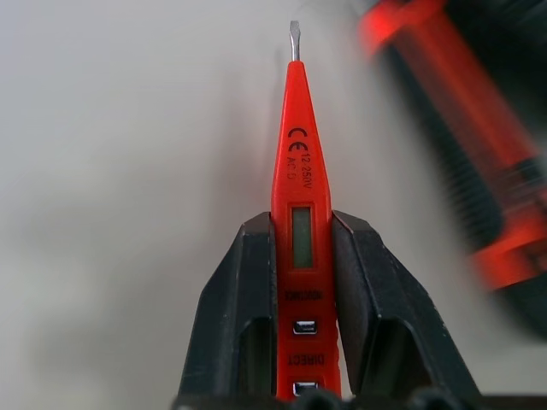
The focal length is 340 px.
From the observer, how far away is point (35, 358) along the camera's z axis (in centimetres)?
8.2

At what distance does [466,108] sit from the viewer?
0.11 m

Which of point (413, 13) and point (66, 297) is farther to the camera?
point (413, 13)

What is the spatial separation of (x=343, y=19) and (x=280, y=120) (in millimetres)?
59

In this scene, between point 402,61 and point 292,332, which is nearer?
point 292,332

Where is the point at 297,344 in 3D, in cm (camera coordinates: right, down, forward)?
(0.6, 3.3, 8.1)

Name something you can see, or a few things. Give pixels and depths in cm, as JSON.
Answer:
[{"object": "slim orange screwdriver", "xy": [296, 127], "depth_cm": 9.6}]

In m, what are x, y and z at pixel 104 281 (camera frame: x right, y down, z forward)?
(-0.046, 0.020, 0.090)

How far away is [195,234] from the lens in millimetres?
91

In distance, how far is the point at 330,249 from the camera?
0.279 ft

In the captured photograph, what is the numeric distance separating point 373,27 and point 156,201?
4.06 inches

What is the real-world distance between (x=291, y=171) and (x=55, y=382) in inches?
3.10

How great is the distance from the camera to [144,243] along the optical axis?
0.304 ft

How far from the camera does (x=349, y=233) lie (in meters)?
0.08

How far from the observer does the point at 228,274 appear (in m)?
0.07

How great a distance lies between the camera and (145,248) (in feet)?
0.30

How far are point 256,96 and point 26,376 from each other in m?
0.10
